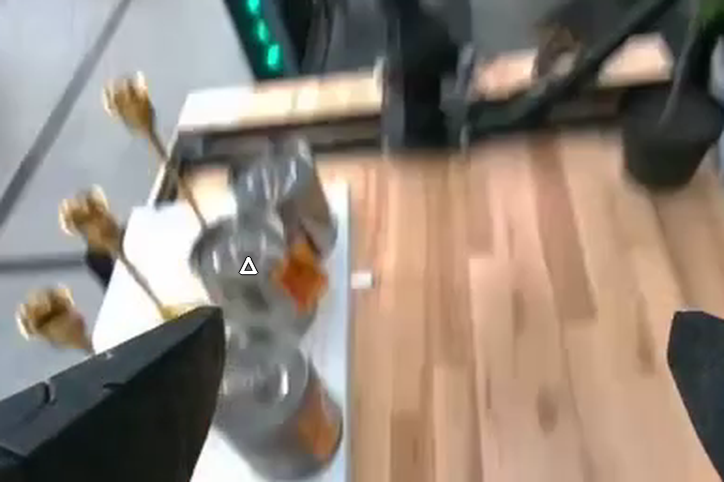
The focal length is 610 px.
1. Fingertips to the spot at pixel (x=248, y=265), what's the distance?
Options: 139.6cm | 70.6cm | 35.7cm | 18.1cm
35.7cm
